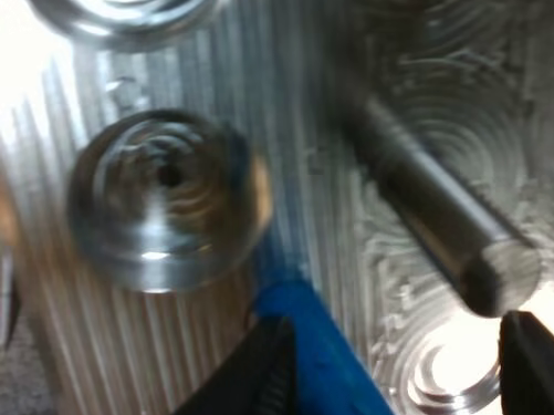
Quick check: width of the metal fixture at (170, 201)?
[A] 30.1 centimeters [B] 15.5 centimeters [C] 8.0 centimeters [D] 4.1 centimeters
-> D
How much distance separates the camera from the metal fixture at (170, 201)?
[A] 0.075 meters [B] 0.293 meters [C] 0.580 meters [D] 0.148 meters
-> D
